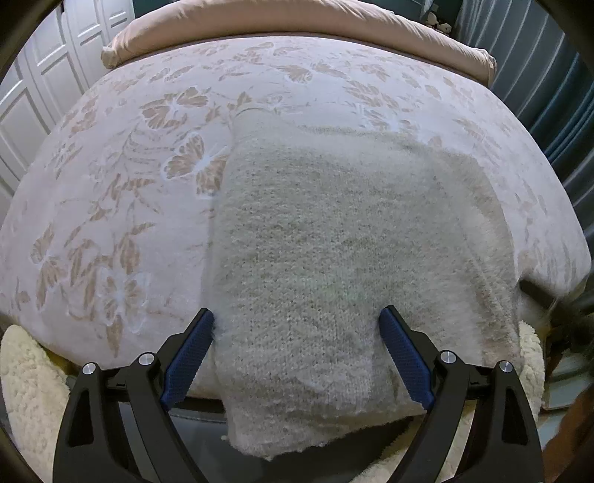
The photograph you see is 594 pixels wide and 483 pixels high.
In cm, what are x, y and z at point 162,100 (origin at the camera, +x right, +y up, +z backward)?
(-23.5, 25.7, -28.3)

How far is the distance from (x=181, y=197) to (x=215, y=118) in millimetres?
136

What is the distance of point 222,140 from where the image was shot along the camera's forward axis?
0.779 ft

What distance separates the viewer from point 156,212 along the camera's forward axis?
192mm

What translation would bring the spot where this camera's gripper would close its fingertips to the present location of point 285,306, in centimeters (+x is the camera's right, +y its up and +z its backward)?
(-0.6, 0.8, 2.4)

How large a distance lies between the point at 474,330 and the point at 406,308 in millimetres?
63

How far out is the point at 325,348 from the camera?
0.327ft

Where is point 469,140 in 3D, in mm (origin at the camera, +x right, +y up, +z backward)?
(317, 201, -302)

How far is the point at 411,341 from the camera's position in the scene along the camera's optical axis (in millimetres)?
82

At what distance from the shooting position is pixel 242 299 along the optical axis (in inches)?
4.29

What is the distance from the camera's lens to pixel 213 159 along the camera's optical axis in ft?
0.733

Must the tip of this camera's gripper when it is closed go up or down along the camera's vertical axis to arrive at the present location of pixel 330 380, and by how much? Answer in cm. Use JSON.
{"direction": "down", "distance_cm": 2.6}

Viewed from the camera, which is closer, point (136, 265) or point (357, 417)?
point (357, 417)

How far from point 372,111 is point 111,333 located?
42.0 centimetres

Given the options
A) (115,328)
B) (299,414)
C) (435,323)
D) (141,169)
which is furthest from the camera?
(141,169)

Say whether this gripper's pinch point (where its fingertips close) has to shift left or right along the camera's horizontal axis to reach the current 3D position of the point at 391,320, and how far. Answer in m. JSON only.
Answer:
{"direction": "right", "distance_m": 0.044}

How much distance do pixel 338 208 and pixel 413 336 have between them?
0.079 meters

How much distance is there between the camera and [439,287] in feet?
0.400

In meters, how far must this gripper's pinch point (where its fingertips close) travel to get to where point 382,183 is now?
0.097

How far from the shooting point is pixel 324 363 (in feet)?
0.318

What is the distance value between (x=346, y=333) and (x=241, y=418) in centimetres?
7.0

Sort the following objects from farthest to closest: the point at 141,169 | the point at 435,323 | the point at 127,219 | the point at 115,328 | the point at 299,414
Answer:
the point at 141,169
the point at 127,219
the point at 115,328
the point at 435,323
the point at 299,414

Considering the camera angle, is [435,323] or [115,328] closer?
[435,323]

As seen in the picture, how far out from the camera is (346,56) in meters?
0.411

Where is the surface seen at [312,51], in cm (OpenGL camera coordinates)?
(3.3, 48.4, -40.6)

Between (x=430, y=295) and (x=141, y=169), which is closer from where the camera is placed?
(x=430, y=295)

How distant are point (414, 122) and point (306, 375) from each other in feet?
1.224
